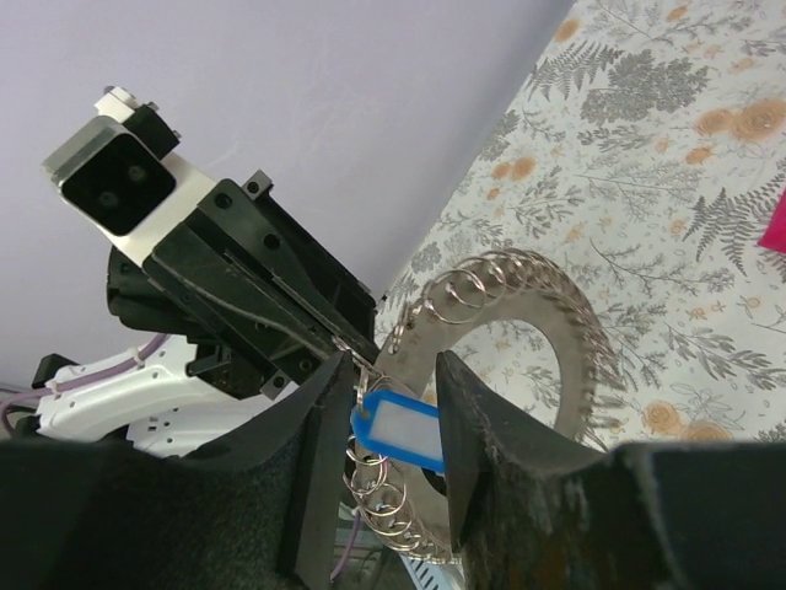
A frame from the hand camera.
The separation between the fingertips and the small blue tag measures 3.8 centimeters.
